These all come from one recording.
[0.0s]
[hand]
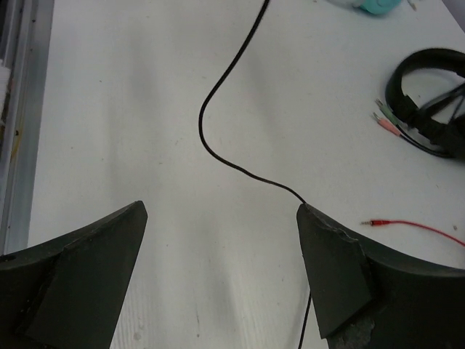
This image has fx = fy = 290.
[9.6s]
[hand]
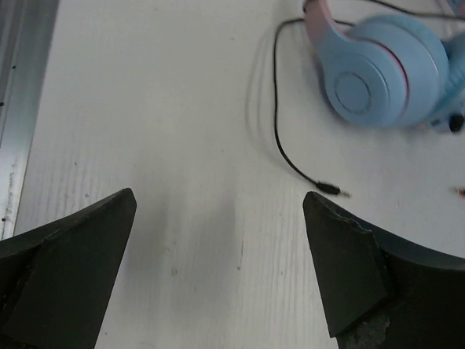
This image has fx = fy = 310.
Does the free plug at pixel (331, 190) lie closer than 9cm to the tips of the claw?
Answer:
No
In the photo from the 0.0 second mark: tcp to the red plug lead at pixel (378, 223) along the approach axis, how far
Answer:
8.9cm
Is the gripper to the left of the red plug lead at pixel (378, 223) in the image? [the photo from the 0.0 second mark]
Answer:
Yes
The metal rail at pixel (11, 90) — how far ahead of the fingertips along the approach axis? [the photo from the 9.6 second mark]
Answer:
8.9cm
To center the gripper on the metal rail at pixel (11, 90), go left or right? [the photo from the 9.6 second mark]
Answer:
Left
